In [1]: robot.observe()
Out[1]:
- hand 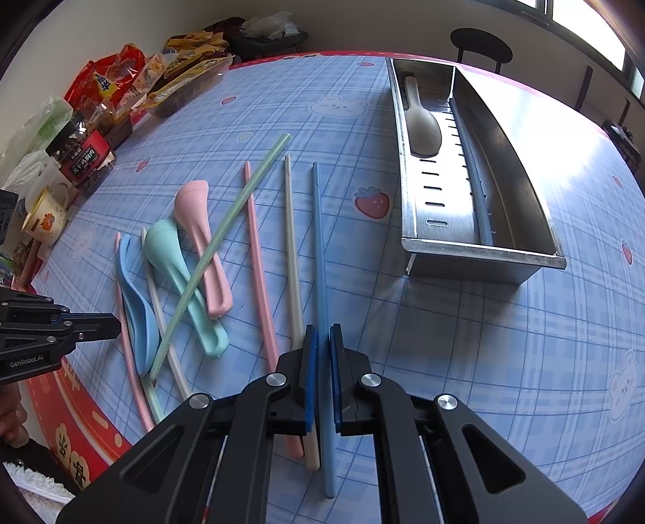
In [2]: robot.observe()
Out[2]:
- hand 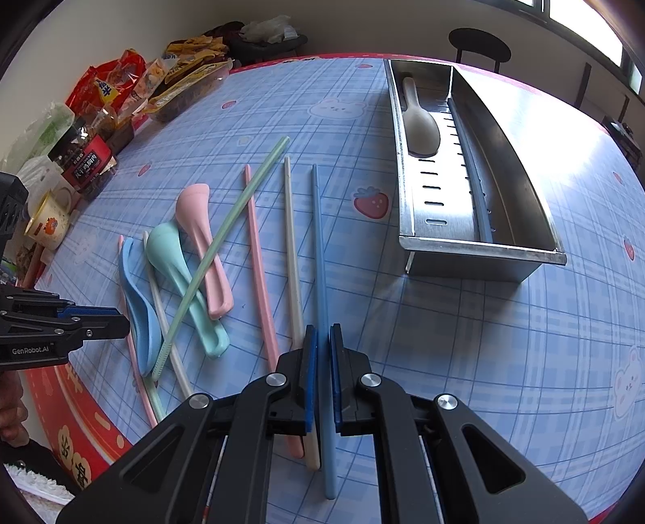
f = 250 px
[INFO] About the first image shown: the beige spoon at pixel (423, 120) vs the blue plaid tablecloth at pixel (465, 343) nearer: The blue plaid tablecloth
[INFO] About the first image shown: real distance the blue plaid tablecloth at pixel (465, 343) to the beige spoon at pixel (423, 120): 18.4 cm
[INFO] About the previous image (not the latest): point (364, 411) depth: 6.8 cm
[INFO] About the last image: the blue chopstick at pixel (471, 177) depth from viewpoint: 16.3 cm
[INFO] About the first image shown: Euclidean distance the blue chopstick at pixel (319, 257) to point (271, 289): 3.5 cm
